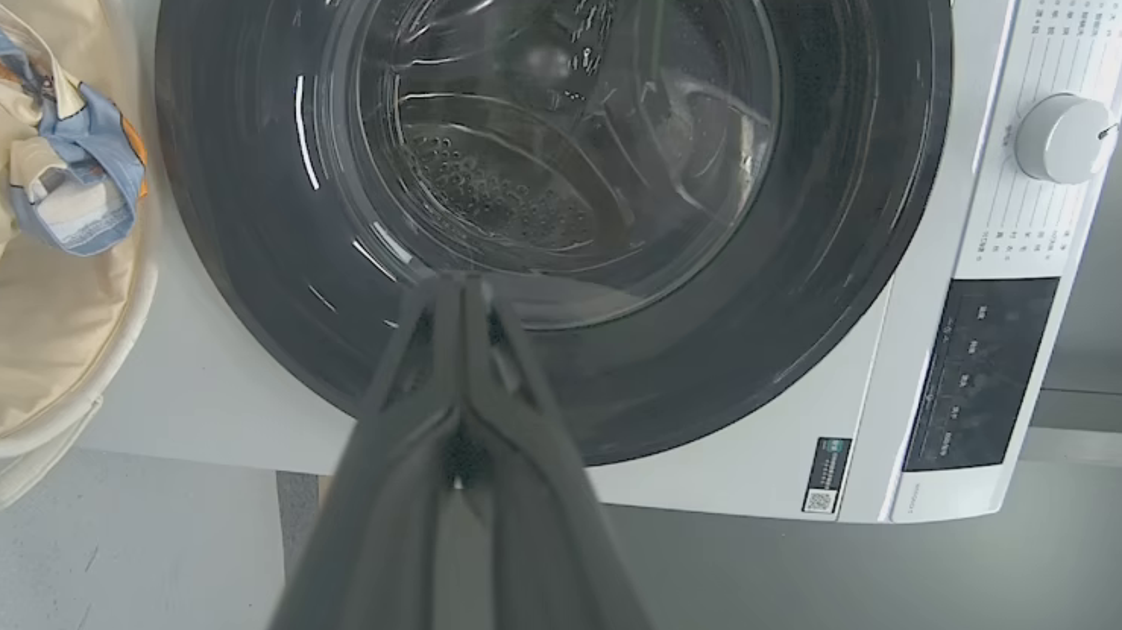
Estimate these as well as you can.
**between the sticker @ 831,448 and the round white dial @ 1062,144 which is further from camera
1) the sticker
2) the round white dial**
1

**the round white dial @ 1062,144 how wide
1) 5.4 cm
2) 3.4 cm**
1

